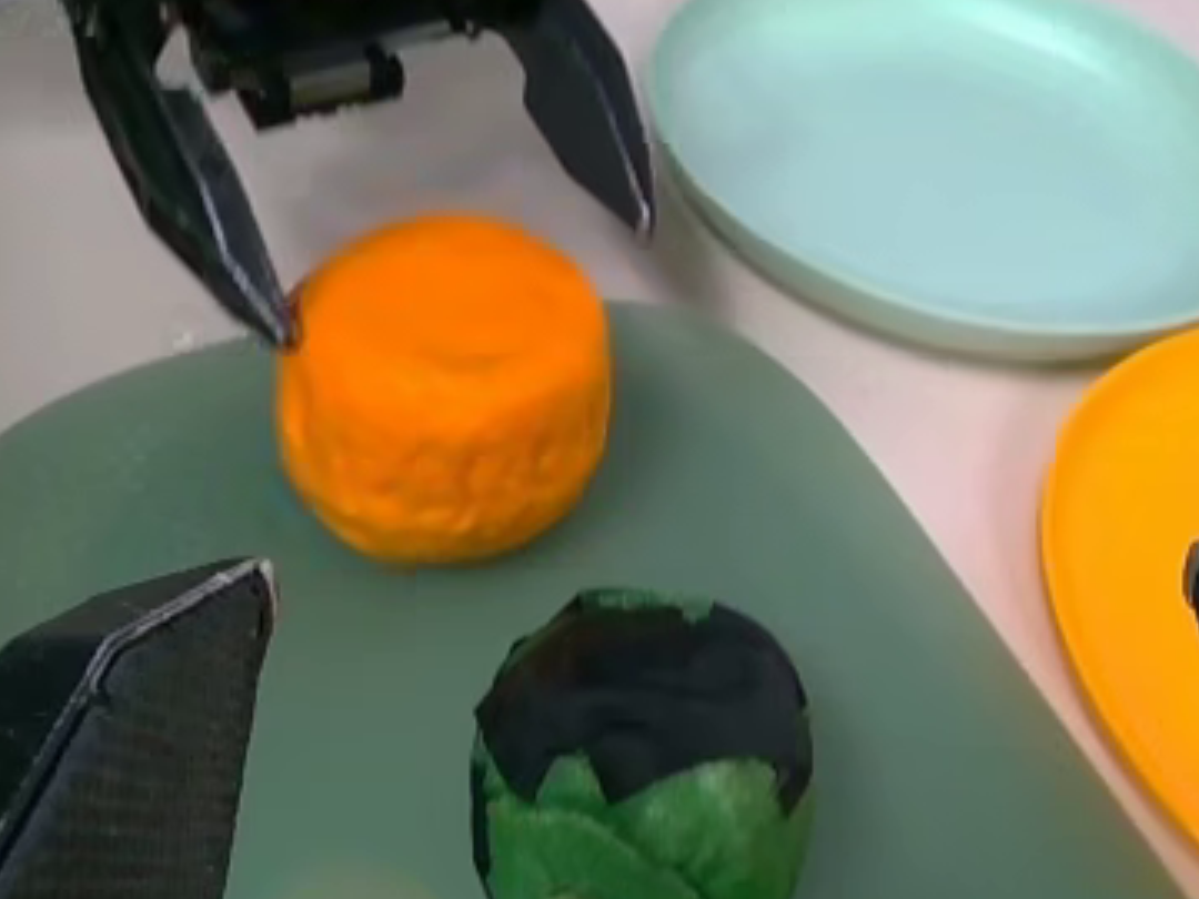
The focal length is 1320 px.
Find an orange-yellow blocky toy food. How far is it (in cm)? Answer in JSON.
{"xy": [441, 401], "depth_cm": 24.0}
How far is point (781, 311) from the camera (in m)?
0.356
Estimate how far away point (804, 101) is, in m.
0.428
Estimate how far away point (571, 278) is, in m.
0.266
